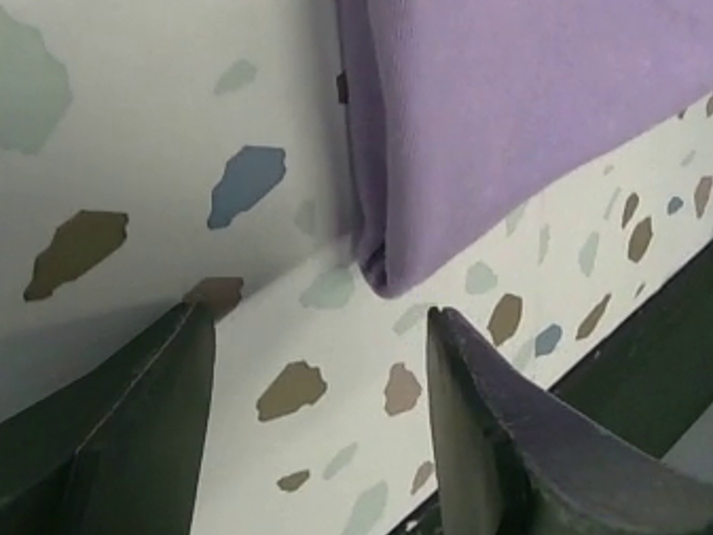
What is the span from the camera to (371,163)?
6.25 inches

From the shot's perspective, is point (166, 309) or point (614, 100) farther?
point (614, 100)

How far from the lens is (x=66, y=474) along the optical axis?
78mm

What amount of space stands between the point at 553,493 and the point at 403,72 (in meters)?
0.089

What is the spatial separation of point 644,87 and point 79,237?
137 mm

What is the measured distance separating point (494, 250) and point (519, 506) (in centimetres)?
14.9

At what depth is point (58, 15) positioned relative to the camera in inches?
4.31

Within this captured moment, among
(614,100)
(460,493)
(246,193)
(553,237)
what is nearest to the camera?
(460,493)

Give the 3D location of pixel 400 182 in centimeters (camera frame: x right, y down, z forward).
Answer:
(0.8, -1.6, 15.2)

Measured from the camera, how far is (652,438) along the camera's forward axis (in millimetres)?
370

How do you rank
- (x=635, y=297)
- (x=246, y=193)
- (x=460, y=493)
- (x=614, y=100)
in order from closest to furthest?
1. (x=460, y=493)
2. (x=246, y=193)
3. (x=614, y=100)
4. (x=635, y=297)

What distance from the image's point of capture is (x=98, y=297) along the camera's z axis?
137 millimetres

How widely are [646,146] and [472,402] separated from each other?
0.579ft

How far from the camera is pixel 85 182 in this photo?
12.5 cm

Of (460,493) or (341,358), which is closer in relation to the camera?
(460,493)

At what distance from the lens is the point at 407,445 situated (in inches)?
9.08

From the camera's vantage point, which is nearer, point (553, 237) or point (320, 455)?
point (320, 455)

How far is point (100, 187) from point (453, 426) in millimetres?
64

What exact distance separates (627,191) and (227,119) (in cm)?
15.8

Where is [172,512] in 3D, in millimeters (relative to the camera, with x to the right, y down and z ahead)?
(-25, 33, 116)

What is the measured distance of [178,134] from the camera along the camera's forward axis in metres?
0.132

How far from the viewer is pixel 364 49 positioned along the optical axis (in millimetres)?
145

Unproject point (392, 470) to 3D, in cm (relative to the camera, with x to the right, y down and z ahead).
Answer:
(1.0, 5.5, 23.1)
